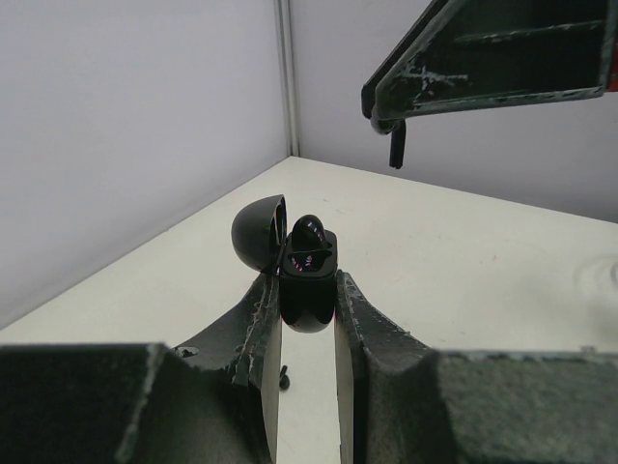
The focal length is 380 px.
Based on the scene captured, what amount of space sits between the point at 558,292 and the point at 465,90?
0.487 metres

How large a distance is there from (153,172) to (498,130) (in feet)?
2.147

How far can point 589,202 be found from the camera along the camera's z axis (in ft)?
2.290

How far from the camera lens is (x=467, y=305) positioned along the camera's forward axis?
19.85 inches

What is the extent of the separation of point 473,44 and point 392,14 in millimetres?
699

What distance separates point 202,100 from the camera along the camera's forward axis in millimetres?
727

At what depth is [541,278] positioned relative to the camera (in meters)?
0.542

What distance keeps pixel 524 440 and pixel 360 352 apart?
1.82 inches

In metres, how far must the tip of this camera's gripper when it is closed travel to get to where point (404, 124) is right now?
0.078

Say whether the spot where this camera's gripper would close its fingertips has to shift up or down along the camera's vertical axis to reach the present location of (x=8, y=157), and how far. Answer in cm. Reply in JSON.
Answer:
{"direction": "up", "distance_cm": 12.1}

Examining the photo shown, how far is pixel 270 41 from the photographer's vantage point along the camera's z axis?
2.768 feet

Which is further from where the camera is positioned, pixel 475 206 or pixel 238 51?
pixel 238 51

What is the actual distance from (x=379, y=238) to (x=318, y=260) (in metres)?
0.526

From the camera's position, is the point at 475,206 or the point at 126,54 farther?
the point at 475,206

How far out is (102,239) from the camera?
62.9 cm

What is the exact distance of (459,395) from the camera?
31 millimetres

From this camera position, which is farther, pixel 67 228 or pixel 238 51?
pixel 238 51

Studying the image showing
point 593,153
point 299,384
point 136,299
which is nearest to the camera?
point 299,384

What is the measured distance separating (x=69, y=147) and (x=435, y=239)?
58.7 cm

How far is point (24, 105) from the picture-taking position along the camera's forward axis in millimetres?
488

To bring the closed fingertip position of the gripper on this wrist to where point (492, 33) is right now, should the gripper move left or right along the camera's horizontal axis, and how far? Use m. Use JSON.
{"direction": "right", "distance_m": 0.067}

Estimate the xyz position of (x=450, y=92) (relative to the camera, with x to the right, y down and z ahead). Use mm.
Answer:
(54, -55, 144)

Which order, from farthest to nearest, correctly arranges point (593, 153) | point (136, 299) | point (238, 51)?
point (238, 51) > point (593, 153) > point (136, 299)

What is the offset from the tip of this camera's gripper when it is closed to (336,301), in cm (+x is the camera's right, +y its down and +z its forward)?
(0.9, 0.3, -2.6)

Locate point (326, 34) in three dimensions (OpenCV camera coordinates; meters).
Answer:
(0.038, -0.439, 0.821)

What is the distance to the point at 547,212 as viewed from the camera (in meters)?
0.691

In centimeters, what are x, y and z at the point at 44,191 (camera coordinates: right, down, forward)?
(-37.8, -6.3, 53.5)
